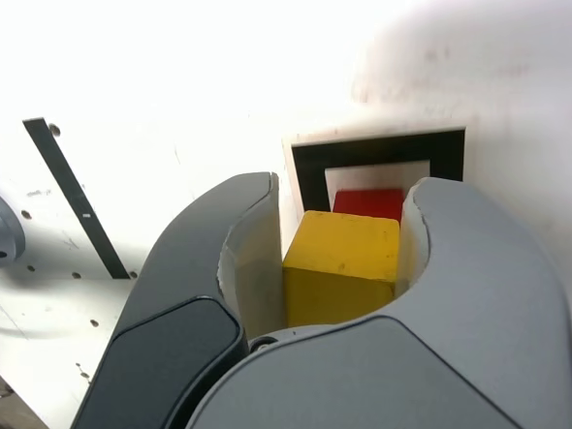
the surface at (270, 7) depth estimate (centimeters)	19.1
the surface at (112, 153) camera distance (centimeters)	26.2
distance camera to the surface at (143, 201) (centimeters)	28.1
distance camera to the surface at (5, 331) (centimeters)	43.8
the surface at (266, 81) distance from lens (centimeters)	21.3
